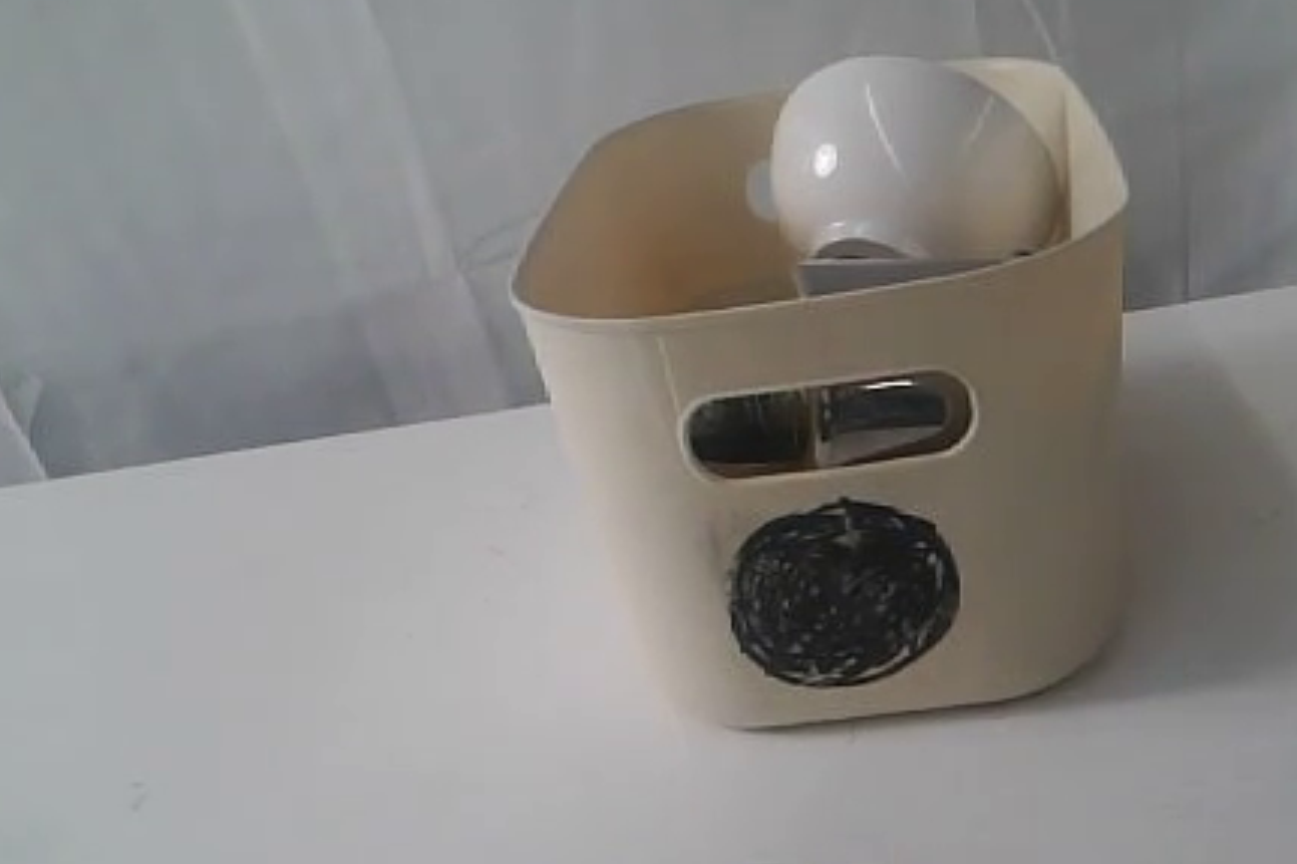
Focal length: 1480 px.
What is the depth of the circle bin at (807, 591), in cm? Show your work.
Actual size: about 15.7 cm
Edges: (566, 445), (1120, 361)
Size in pixels = sqrt((1120 - 566)^2 + (445 - 361)^2) = 560 px
Depth = focal length * actual size / size in pixels = 1480 * 15.7 / 560 = 41.5 cm
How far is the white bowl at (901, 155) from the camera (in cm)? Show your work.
Actual size: about 10.2 cm
Edges: (771, 156), (1051, 161)
Size in pixels = sqrt((1051 - 771)^2 + (161 - 156)^2) = 280 px
Depth = focal length * actual size / size in pixels = 1480 * 10.2 / 280 = 53.9 cm
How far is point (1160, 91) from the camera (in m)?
0.722
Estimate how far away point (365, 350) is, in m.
0.795
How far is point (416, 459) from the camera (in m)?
0.706
